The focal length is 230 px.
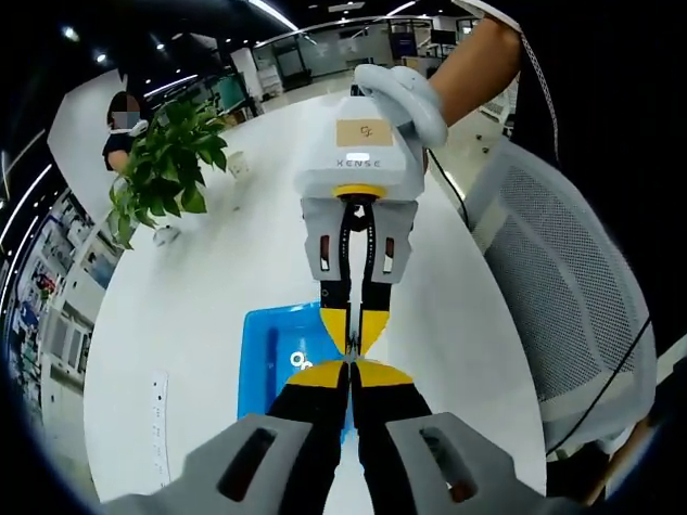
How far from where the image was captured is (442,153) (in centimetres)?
179.9

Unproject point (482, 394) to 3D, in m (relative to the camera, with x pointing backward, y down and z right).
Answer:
(-0.197, 0.161, 0.162)

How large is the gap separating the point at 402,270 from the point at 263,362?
0.230m

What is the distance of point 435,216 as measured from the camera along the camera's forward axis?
0.381 metres

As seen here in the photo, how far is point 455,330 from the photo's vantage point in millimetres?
256

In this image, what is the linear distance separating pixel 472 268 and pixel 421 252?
3.32 inches

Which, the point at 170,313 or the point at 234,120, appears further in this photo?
the point at 234,120

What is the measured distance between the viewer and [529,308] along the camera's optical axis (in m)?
0.262

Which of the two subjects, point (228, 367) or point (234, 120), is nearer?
point (228, 367)

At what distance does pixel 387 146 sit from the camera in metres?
0.093

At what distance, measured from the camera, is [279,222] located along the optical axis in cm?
46.2

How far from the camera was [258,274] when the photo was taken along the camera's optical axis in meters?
0.387

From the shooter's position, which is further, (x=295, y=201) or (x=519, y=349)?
(x=295, y=201)

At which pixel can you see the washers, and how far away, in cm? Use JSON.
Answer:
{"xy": [301, 362], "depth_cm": 27.2}

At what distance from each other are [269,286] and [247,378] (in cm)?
16.4

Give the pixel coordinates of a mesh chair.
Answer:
[571, 269]

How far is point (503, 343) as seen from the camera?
22.5 centimetres

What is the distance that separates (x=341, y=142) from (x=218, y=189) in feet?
2.378

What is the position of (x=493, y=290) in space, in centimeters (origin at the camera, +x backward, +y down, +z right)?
(-27.2, 4.6, 21.2)
